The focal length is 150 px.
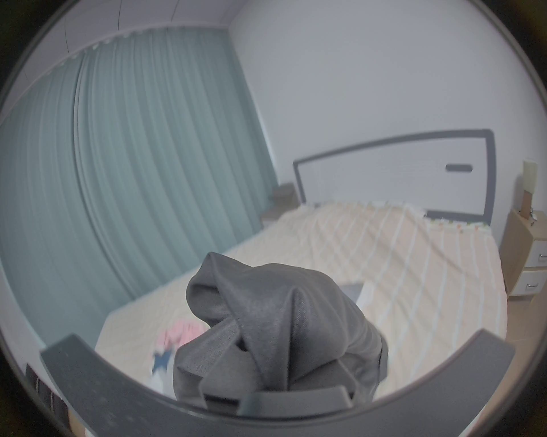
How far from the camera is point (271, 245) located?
938mm

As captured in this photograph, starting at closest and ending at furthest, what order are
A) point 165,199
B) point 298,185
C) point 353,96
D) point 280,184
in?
point 353,96 < point 165,199 < point 298,185 < point 280,184

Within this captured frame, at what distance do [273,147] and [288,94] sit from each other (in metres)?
0.556

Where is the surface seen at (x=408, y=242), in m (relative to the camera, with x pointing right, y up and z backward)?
(0.536, -0.093, -0.451)

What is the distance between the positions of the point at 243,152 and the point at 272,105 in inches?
21.59

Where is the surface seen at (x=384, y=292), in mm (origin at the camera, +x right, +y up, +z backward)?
(354, -235, -370)

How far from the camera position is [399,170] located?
2.097 ft

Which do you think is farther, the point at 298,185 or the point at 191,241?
the point at 298,185

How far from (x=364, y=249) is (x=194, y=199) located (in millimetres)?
1238

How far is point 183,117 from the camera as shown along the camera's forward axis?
3.256 feet

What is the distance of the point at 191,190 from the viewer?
1125 mm

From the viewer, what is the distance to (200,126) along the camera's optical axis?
1099 mm

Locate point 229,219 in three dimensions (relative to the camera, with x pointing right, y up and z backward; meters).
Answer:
(-0.406, -0.004, -1.363)

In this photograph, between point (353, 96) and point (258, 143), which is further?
point (258, 143)

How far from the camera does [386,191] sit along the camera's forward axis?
2.474ft

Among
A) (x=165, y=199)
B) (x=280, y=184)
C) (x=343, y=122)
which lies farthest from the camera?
(x=280, y=184)

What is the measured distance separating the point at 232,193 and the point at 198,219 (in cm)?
39.1

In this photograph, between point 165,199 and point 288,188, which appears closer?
point 165,199

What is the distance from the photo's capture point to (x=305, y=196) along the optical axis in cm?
139.5

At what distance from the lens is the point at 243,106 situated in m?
1.319

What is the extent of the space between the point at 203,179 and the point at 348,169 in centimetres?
114.2

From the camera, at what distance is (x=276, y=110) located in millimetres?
1197

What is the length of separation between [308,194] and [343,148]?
0.550 m
